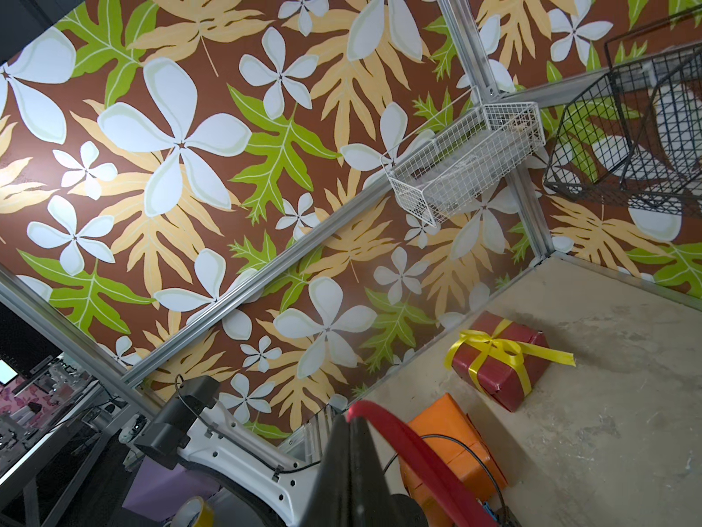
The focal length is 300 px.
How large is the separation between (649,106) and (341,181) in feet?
1.648

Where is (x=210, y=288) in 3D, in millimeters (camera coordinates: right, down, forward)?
(-318, 52, 665)

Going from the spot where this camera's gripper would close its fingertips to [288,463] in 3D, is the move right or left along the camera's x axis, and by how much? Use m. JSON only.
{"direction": "left", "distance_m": 0.079}

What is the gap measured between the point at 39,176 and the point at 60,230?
95 millimetres

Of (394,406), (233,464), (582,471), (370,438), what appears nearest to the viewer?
(370,438)

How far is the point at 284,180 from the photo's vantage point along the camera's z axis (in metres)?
0.636

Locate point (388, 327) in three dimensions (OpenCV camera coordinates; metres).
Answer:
(0.103, 0.163, 0.813)

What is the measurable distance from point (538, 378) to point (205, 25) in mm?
865

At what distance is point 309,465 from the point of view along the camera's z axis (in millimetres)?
382

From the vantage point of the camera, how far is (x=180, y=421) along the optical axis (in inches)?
13.75

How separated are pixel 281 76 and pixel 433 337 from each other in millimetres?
718

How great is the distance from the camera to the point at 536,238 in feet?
2.660

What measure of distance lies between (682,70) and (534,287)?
1.553 ft

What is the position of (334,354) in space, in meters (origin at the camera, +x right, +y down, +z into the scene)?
(-0.044, 0.229, 0.798)

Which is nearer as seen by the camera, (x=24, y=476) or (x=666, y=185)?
(x=666, y=185)

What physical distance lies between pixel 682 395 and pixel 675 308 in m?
0.167

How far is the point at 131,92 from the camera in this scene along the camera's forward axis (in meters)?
0.529

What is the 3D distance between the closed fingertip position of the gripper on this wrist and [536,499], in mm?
522

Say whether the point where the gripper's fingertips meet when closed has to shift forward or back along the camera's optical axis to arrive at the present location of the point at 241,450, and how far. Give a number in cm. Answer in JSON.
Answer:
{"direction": "forward", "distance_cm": 26.1}

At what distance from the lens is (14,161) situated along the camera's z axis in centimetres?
51.8

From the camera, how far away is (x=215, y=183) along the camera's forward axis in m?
0.606

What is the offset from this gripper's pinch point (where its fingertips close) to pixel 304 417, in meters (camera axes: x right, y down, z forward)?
(-0.131, 0.358, 0.742)

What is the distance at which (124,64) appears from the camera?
1.690 ft

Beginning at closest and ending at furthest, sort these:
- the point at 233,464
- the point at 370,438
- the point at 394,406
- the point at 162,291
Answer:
the point at 370,438 < the point at 233,464 < the point at 162,291 < the point at 394,406

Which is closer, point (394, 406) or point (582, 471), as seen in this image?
point (582, 471)

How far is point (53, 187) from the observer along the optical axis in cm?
54.2
